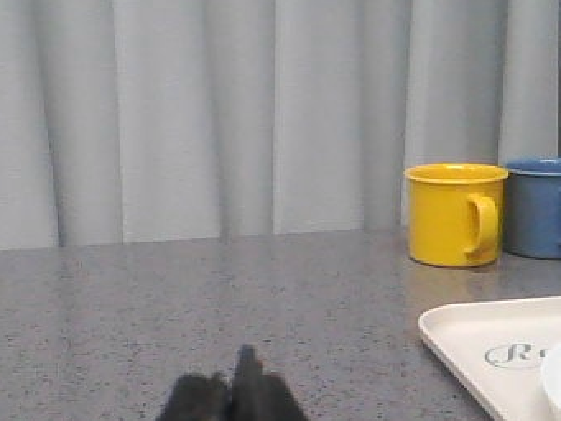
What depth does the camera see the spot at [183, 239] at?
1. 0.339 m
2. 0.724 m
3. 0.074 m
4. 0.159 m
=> 2
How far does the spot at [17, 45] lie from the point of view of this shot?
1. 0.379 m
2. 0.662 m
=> 2
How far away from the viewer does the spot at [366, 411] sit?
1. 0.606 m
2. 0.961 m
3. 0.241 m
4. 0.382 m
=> 4
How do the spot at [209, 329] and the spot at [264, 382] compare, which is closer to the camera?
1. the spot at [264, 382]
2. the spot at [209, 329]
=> 1
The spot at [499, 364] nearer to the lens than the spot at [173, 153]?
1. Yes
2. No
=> 1
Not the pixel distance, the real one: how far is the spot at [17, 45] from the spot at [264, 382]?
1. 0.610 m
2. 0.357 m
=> 1
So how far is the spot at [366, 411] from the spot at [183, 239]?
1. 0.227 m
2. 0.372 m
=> 2
